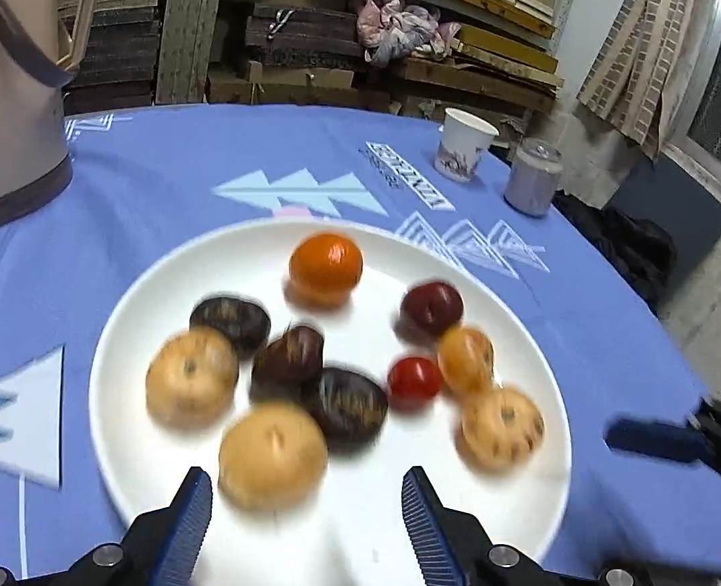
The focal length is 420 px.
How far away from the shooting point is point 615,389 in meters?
0.303

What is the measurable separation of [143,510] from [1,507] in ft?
0.298

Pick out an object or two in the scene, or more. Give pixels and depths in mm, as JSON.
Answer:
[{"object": "plum", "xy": [431, 308], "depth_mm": 247}, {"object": "small red tomato", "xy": [413, 379], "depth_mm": 211}, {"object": "white plate", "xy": [145, 329], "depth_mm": 197}]

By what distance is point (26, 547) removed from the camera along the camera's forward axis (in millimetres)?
113

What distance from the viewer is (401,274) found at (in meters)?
0.297

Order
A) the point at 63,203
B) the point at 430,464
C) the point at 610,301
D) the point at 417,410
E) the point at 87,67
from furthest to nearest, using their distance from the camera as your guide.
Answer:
the point at 87,67, the point at 610,301, the point at 63,203, the point at 417,410, the point at 430,464

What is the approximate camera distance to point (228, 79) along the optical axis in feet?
4.003

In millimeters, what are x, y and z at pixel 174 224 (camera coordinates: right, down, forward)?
(-149, -61, 313)

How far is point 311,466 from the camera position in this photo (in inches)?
6.02

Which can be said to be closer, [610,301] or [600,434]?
[600,434]

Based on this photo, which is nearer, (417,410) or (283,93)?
(417,410)

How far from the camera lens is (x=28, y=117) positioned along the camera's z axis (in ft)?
0.823

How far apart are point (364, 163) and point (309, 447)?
40.1 cm

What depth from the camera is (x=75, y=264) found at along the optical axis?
25.4 cm

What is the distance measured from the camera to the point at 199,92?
1.173 metres

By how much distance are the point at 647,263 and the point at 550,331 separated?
91.6 centimetres

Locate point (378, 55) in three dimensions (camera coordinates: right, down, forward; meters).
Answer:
(0.081, -0.769, 1.183)

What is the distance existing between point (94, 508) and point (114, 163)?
0.362m
